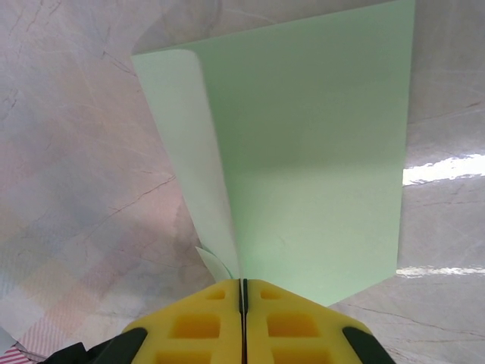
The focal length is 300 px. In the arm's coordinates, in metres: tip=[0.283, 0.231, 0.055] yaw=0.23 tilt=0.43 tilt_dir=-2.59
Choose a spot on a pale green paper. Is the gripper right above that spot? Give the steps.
Pale green paper: pixel (307, 94)
Going straight down, the gripper lands at: (276, 228)
Offset right in the image ≈ 0.006 m
Offset up in the image ≈ 0.053 m
Image right, in the arm's axes = (cos(yaw), sin(yaw)) = (cos(0.23), sin(0.23)) = (0.974, 0.228)
Image up, in the arm's axes = (-sin(yaw), cos(yaw)) = (-0.228, 0.974)
Move = offset right × image right + offset up × image up = 0.006 × (0.974, 0.228) + 0.053 × (-0.228, 0.974) = (-0.006, 0.053) m
Goal = tip + move = (0.283, 0.231) + (-0.006, 0.053) = (0.277, 0.284) m
Distance to move = √((-0.006)² + 0.053²) = 0.053 m
Lined up (within 0.02 m)? 0.053 ≥ 0.02, so no
